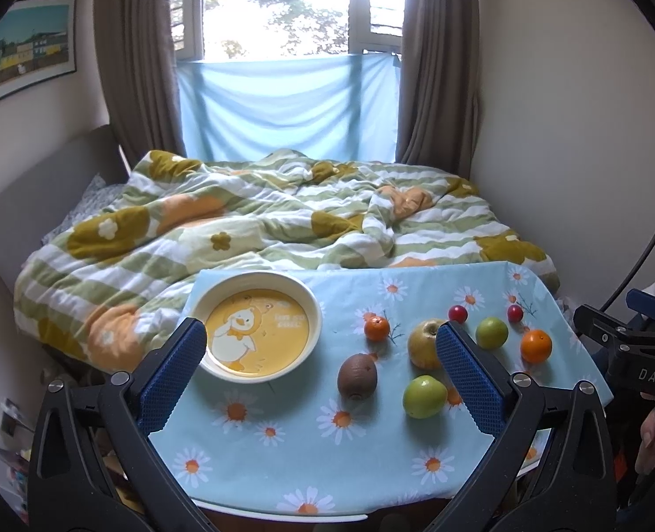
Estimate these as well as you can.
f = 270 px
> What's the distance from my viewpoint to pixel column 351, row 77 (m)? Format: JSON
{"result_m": 1.26}
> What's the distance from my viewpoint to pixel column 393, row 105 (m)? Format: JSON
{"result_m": 1.38}
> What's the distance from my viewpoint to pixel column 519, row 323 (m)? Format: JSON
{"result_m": 0.39}
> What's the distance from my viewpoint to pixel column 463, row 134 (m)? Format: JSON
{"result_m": 1.26}
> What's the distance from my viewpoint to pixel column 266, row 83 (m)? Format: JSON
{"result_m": 1.25}
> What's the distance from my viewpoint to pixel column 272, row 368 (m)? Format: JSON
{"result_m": 0.34}
